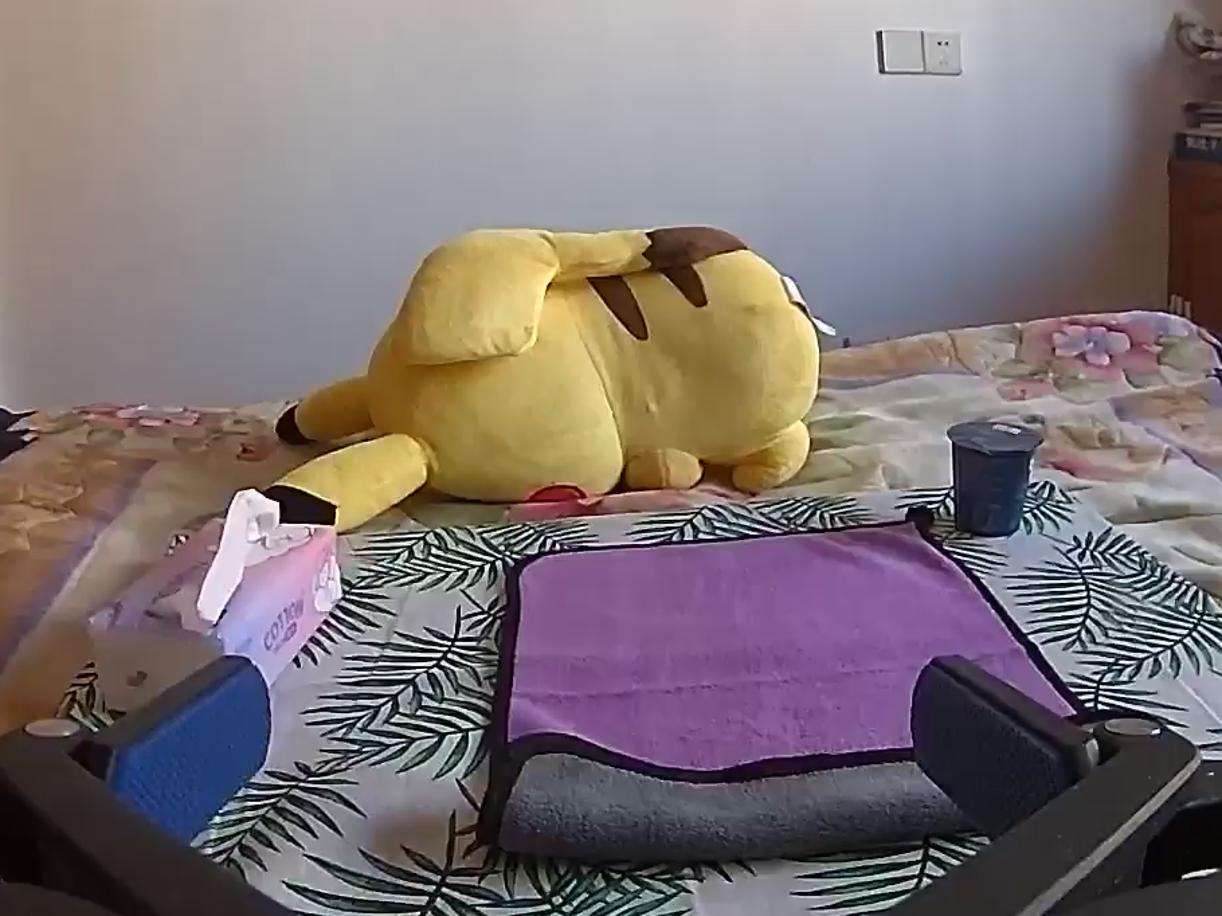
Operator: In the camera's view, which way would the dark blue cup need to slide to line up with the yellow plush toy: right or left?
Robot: left
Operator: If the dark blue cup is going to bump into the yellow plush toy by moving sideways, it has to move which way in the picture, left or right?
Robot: left
